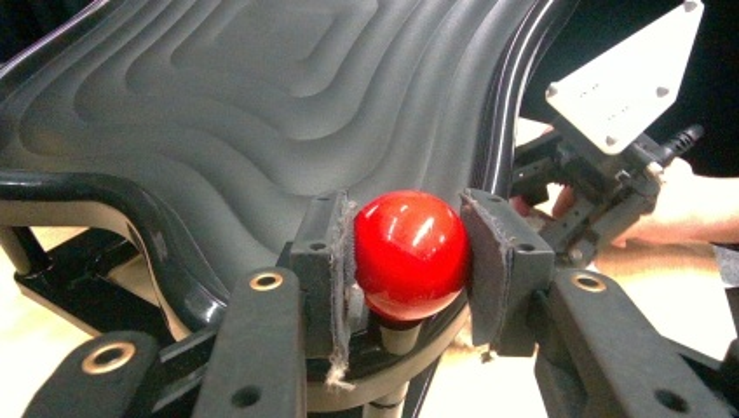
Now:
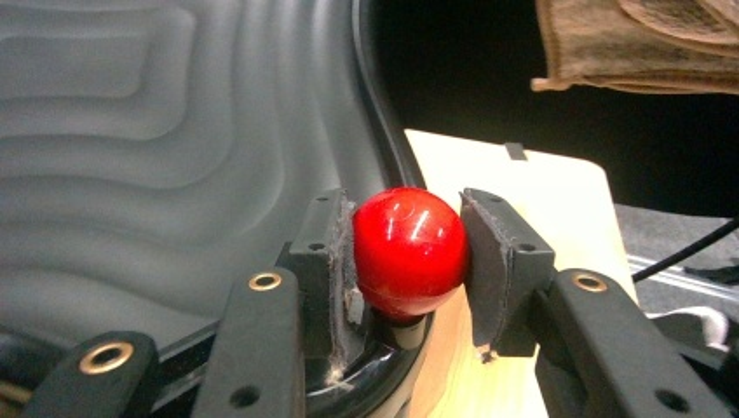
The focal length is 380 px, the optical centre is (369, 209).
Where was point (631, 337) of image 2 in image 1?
on the gripper
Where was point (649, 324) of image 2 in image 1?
on the gripper
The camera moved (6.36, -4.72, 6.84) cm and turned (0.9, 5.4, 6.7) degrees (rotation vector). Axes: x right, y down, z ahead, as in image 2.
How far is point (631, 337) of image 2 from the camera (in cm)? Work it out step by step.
Same point in image 1: it moves with the camera, so can't triangulate
Depth by eye ~ 5.8 cm
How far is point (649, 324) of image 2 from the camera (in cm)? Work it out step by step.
Same point in image 1: it moves with the camera, so can't triangulate
Depth by eye ~ 6.0 cm
